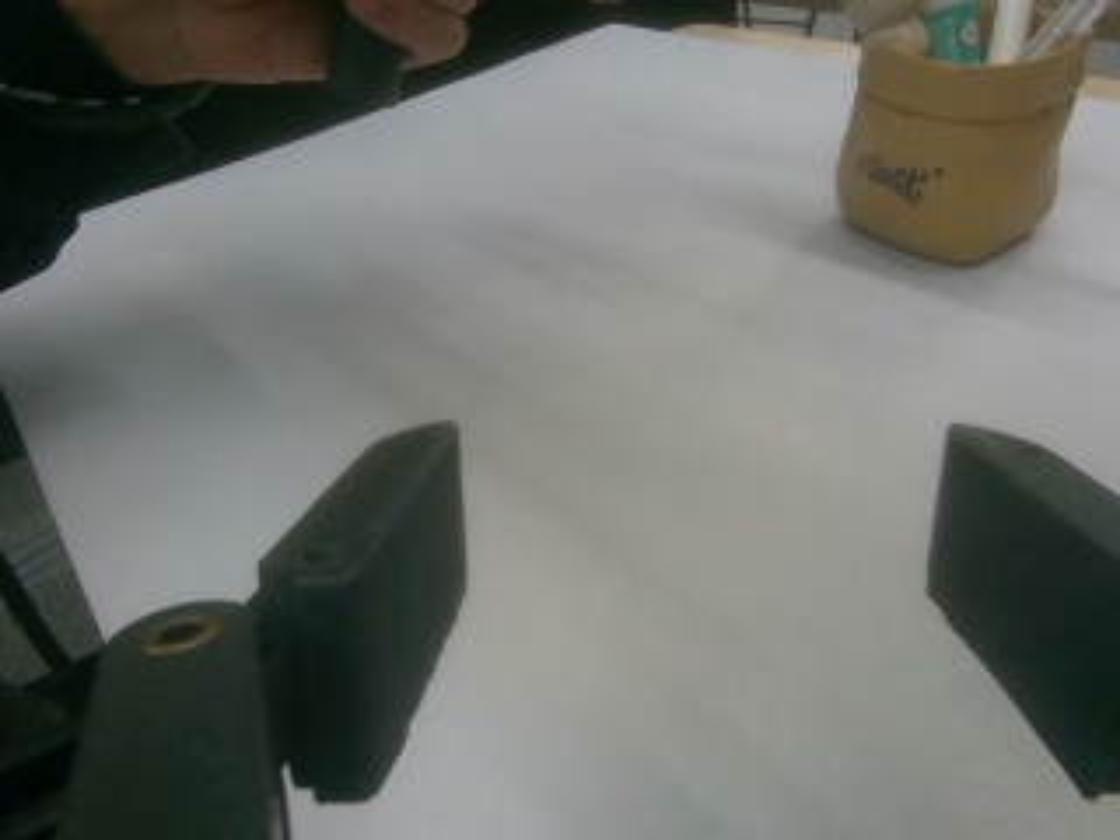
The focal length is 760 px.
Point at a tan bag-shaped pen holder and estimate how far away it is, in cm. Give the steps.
Position in the image: (953, 148)
Opposite edges: (850, 113), (1058, 160)
Span in the image = sqrt((1058 - 850)^2 + (160 - 113)^2) = 213 px
Physical span ≈ 7.9 cm
Distance = focal length * physical span / span in the image = 760 * 7.9 / 213 = 28.2 cm
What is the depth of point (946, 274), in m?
0.298
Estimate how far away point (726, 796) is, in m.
0.160
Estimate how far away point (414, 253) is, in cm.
36.2
